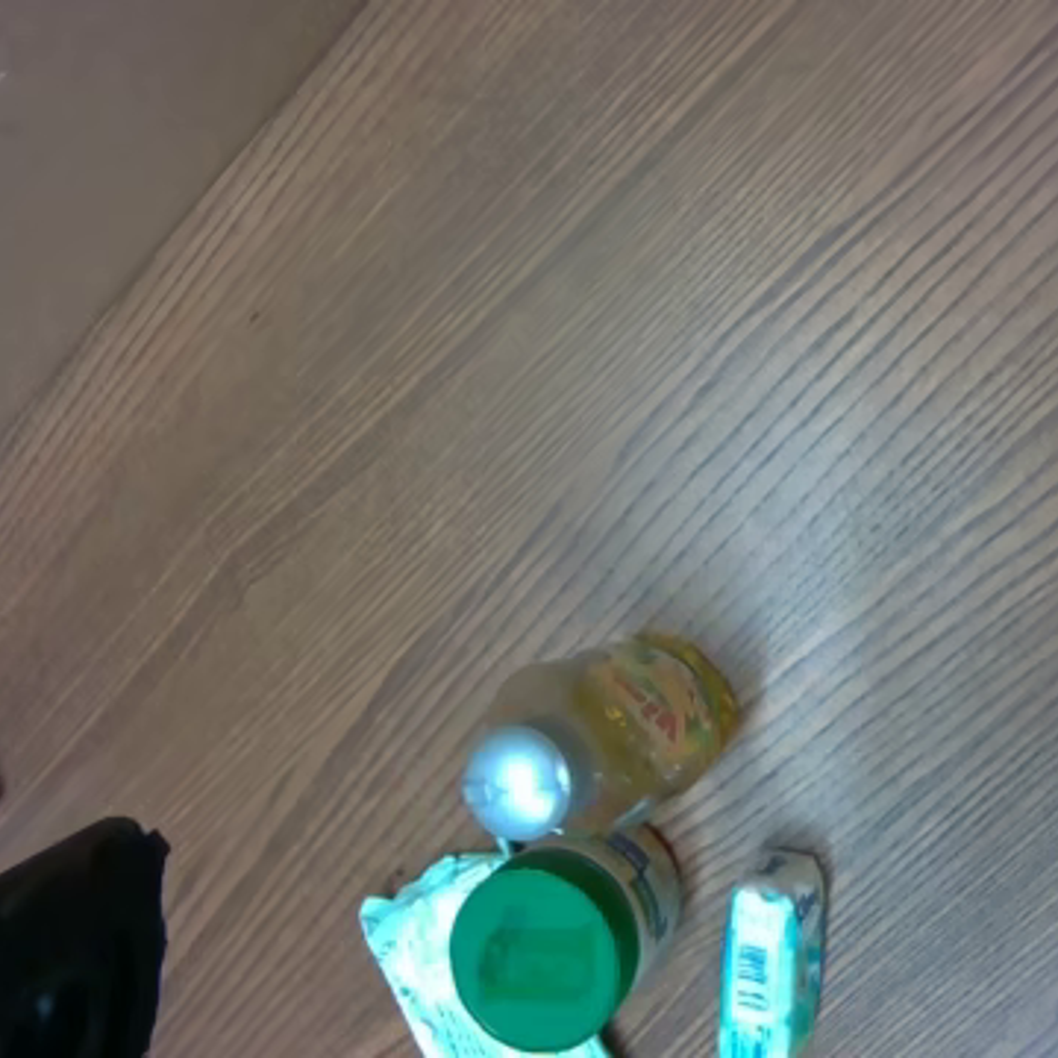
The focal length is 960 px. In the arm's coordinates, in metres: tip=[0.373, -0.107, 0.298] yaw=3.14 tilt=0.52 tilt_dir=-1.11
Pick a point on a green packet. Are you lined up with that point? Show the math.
Green packet: at (774, 927)
Where the gripper would land: (857, 636)
Offset right in the image ≈ -0.027 m
Offset up in the image ≈ -0.101 m
Image right, in the arm's axes = (cos(yaw), sin(yaw)) = (cos(3.14), sin(3.14)) = (-1.000, 0.002)
Image up, in the arm's axes = (-sin(yaw), cos(yaw)) = (-0.002, -1.000)
Move = offset right × image right + offset up × image up = -0.027 × (-1.000, 0.002) + (-0.101) × (-0.002, -1.000) = (0.027, 0.101) m
Goal = tip + move = (0.373, -0.107) + (0.027, 0.101) = (0.400, -0.006) m
Length of the move = √(0.027² + 0.101²) = 0.105 m
Lined up (within 0.02 m)? 0.105 ≥ 0.02, so no
